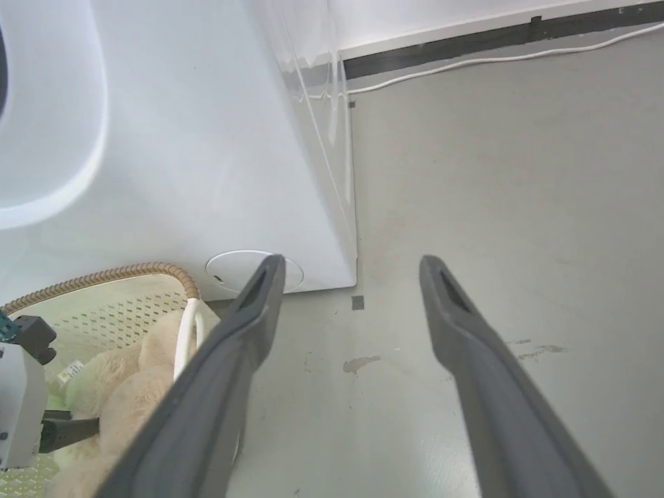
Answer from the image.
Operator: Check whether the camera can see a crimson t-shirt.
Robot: nope
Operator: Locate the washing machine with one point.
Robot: x=179, y=138
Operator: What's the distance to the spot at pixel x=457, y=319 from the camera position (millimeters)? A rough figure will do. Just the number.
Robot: 82
